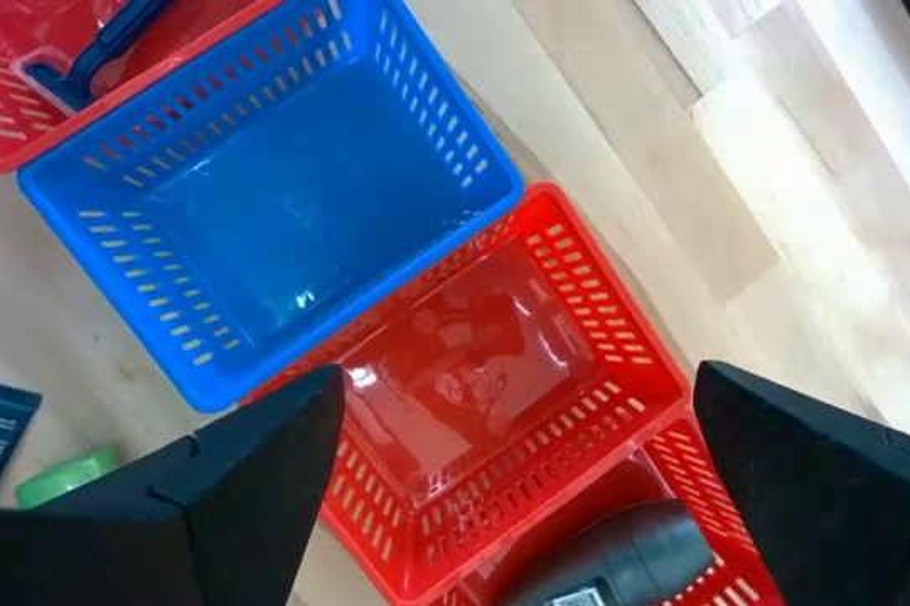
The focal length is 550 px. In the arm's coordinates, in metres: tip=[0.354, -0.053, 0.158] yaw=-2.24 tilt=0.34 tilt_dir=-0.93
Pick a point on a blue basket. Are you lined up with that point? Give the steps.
Blue basket: at (272, 187)
Where the gripper would land: (472, 328)
Gap right in the image ≈ -0.096 m
Gap up in the image ≈ 0.068 m
Image right, in the arm's axes = (cos(yaw), sin(yaw)) = (cos(-2.24), sin(-2.24)) = (-0.620, -0.784)
Image up, in the arm's axes = (-sin(yaw), cos(yaw)) = (0.784, -0.620)
Move = gap right × image right + gap up × image up = -0.096 × (-0.620, -0.784) + 0.068 × (0.784, -0.620) = (0.113, 0.033) m
New position = tip + move = (0.354, -0.053) + (0.113, 0.033) = (0.467, -0.020) m
Distance to move = √(0.113² + 0.033²) = 0.118 m
Lined up (within 0.02 m)? 0.118 ≥ 0.02, so no
